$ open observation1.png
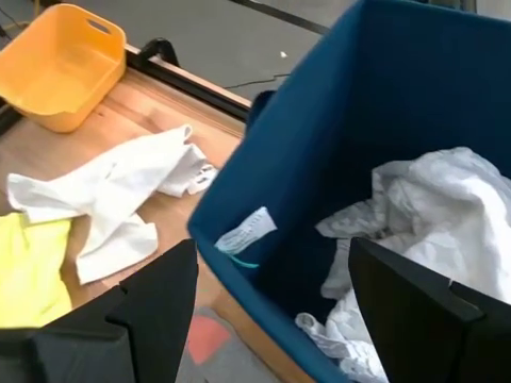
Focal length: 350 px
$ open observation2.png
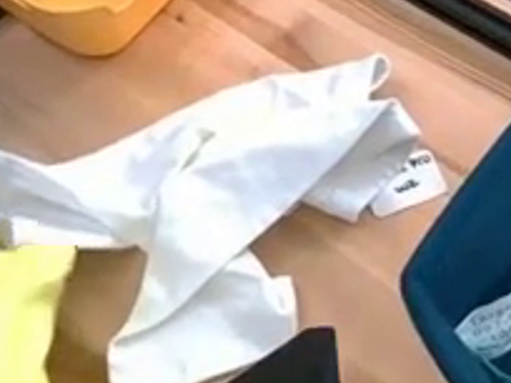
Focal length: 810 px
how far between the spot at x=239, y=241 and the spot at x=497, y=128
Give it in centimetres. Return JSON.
{"value_cm": 18.7}
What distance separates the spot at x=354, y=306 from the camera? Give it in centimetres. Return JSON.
{"value_cm": 49.2}
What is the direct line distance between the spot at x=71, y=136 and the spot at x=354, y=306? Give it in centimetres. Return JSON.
{"value_cm": 24.7}
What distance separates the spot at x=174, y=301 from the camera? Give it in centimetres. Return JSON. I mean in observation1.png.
{"value_cm": 8.0}
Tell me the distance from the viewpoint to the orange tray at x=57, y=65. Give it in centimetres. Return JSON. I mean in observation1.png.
{"value_cm": 62.6}
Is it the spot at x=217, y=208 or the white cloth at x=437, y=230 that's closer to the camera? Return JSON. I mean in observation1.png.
{"value": "spot at x=217, y=208"}
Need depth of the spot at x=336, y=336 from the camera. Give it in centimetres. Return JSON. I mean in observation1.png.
{"value_cm": 30.6}
